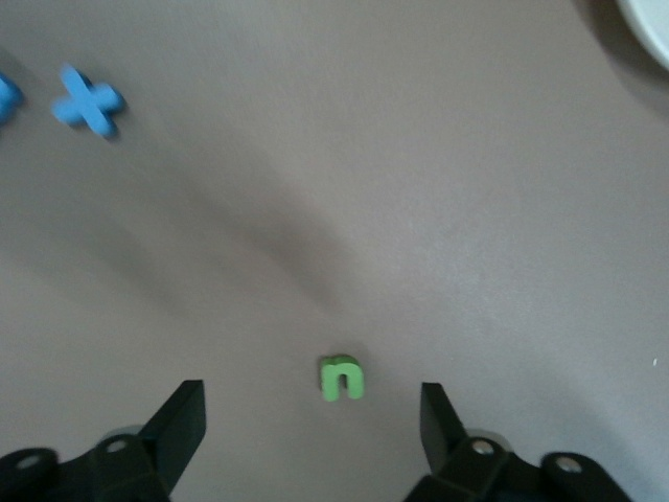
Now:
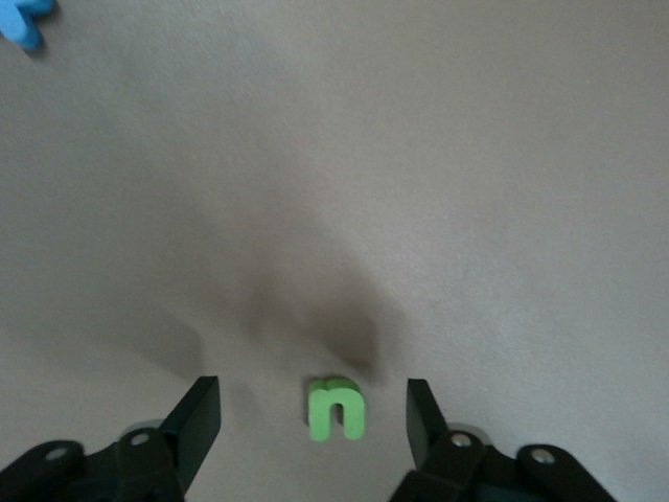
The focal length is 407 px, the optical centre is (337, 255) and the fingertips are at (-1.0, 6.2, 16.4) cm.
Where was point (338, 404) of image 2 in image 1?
[343, 374]
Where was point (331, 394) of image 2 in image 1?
[337, 368]
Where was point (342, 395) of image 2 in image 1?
[345, 368]
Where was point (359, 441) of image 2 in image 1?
[360, 400]
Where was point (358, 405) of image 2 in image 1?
[357, 374]
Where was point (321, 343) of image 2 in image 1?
[328, 329]
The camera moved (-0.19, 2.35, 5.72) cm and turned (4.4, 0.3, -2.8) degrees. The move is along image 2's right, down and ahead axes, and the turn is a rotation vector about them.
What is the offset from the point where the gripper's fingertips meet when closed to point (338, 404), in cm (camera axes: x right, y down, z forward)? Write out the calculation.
Match in image 1: (343, 374)
Lens distortion: small
Corrected for the turn = (343, 374) rotated by (-4.4, -0.3, 2.8) degrees = (334, 409)
Parallax in y = 409 − 404 = 5 px, too small to triangulate
Estimated depth ≈ 17.4 cm
Right of the camera = (x − centre x) × depth / focal length = (338 − 337) × 17.4 / 407 = 0.0 cm
Down from the camera = (y − centre y) × depth / focal length = (404 − 255) × 17.4 / 407 = 6.4 cm
Offset = (right, down, depth) − fingertips = (0.0, 6.4, 17.4) − (-1.0, 6.2, 16.4) = (1.0, 0.2, 1.0) cm
Between the fingers? maybe
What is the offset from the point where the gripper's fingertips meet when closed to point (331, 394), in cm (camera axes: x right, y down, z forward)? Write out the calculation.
Match in image 1: (337, 368)
Lens distortion: small
Corrected for the turn = (337, 368) rotated by (-4.4, -0.3, 2.8) degrees = (328, 402)
Parallax in y = 402 − 394 = 8 px, too small to triangulate
Estimated depth ≈ 16.5 cm
Right of the camera = (x − centre x) × depth / focal length = (331 − 337) × 16.5 / 407 = -0.2 cm
Down from the camera = (y − centre y) × depth / focal length = (394 − 255) × 16.5 / 407 = 5.6 cm
Offset = (right, down, depth) − fingertips = (-0.2, 5.6, 16.5) − (-1.0, 6.2, 16.4) = (0.8, -0.6, 0.1) cm
Between the fingers? yes
